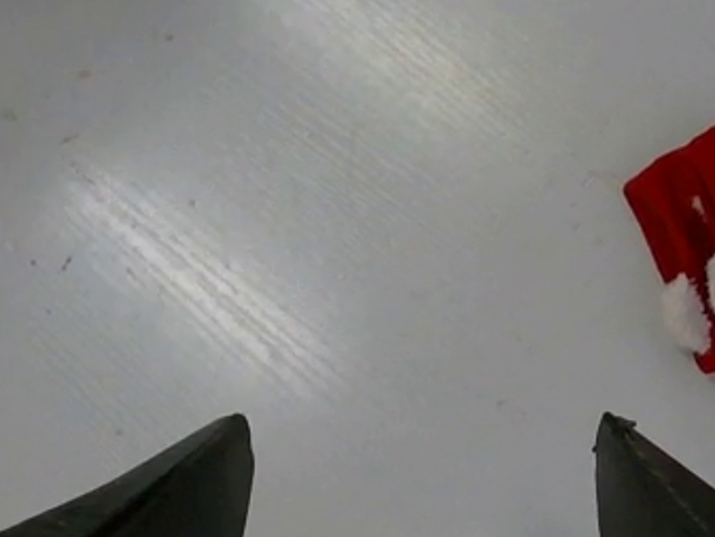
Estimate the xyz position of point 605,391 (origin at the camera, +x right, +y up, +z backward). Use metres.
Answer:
(0.091, -0.045, -0.298)

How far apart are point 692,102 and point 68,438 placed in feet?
0.938

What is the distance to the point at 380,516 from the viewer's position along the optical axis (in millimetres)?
323

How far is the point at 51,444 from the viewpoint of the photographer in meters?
0.369

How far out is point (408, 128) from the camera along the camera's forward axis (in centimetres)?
32.4

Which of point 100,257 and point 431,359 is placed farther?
point 100,257

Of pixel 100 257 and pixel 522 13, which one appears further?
pixel 100 257

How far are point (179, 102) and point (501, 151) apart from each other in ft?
0.440

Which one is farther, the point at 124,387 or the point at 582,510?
the point at 124,387

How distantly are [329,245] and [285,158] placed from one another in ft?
0.128

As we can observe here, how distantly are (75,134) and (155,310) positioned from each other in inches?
3.24

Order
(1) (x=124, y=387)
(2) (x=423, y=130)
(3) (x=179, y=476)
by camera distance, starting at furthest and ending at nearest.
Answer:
(1) (x=124, y=387) → (2) (x=423, y=130) → (3) (x=179, y=476)

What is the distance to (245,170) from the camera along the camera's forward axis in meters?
0.344

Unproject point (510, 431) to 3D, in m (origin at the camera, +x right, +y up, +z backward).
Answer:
(0.058, -0.062, -0.308)

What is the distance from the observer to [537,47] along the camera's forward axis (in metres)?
0.310

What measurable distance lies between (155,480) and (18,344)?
11.36 inches

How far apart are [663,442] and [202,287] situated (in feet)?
0.626

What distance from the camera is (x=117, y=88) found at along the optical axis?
0.363m

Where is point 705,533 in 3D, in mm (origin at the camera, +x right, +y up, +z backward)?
(38, -29, -86)

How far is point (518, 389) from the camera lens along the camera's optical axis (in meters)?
0.307

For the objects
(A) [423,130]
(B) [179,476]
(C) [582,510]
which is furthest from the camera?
(A) [423,130]

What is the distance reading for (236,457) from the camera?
0.465ft

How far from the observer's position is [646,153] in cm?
29.6
